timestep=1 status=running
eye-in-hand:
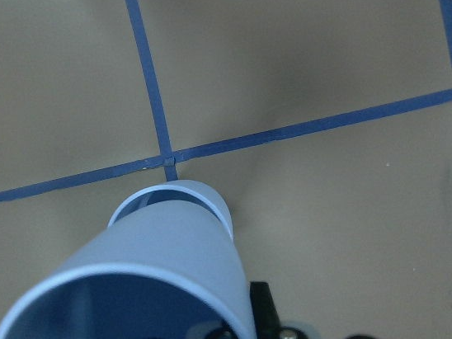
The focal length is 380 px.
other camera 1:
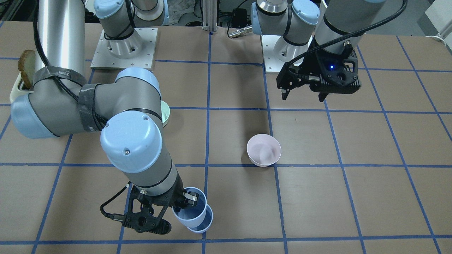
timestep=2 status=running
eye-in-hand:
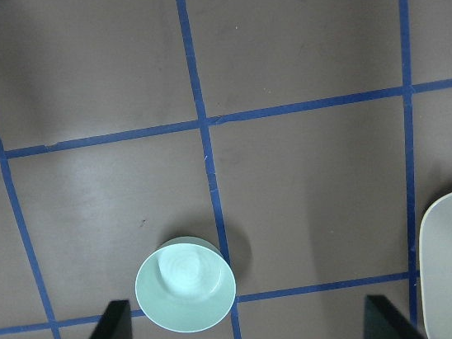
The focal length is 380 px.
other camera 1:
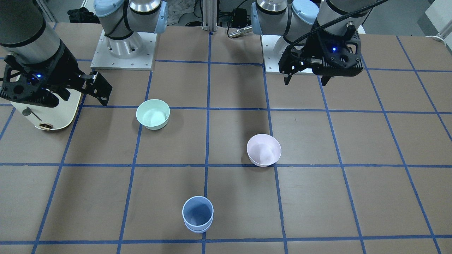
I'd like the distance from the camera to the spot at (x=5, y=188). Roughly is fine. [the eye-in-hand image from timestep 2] 46 cm.
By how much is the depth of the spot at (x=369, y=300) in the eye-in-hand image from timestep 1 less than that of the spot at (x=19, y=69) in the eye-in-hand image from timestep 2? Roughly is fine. 10 cm.
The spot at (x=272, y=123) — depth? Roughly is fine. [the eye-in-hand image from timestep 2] 45 cm.
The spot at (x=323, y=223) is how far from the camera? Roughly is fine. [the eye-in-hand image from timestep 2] 48 cm.
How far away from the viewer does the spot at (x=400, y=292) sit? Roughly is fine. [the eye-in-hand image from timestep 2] 51 cm.
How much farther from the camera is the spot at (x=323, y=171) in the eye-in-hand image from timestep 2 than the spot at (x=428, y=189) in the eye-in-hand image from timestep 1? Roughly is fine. 15 cm.
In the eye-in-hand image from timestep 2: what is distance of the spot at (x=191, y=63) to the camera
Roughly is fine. 43 cm.
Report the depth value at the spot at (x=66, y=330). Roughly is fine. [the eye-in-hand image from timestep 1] 16 cm.
